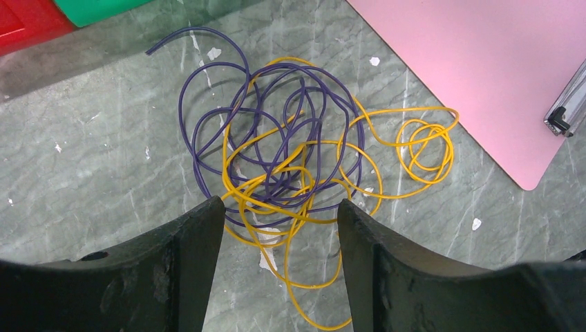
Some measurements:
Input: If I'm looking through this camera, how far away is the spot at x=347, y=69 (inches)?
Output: roughly 8.3in
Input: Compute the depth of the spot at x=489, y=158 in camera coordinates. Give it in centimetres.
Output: roughly 24.7cm
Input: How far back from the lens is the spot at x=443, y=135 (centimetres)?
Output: roughly 23.2cm
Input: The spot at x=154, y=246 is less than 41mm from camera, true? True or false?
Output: false
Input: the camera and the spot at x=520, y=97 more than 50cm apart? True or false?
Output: false
